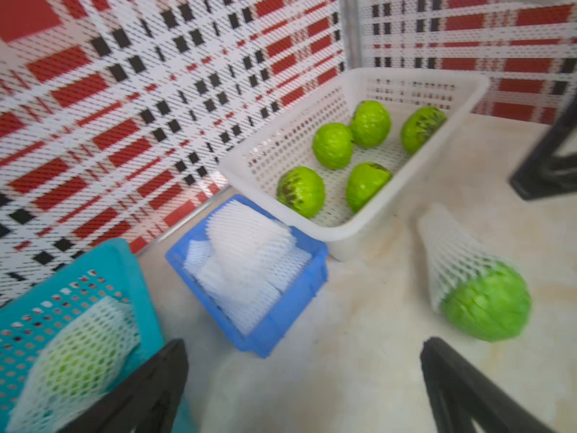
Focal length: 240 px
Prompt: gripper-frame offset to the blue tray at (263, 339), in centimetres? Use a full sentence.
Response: The TCP reaches the blue tray at (263, 339) after a tool-frame translation of 4.1 cm left, 12.7 cm down and 10.3 cm forward.

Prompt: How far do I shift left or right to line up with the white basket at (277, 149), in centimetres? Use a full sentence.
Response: Seen from the wrist camera, the white basket at (277, 149) is offset from the fingertips by 4.7 cm left.

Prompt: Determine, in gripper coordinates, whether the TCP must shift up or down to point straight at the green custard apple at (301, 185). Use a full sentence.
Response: For pointing at the green custard apple at (301, 185), the required vertical shift in the tool frame is down.

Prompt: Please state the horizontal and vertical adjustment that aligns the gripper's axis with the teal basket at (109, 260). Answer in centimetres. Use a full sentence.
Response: The alignment correction needed for the teal basket at (109, 260) in the gripper's frame is 24.7 cm left and 10.0 cm down.

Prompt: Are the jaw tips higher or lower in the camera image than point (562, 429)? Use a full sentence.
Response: The jaw tips are higher in the camera image.

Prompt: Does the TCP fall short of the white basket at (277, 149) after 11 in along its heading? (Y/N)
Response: Y.

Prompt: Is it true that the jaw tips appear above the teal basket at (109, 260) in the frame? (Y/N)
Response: N.

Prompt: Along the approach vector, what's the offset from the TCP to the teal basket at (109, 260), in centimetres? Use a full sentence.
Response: In the pointing direction, the distance still to close between the jaws and the teal basket at (109, 260) is 18.7 cm.

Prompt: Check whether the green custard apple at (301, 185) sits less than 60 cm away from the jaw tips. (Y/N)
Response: Y.

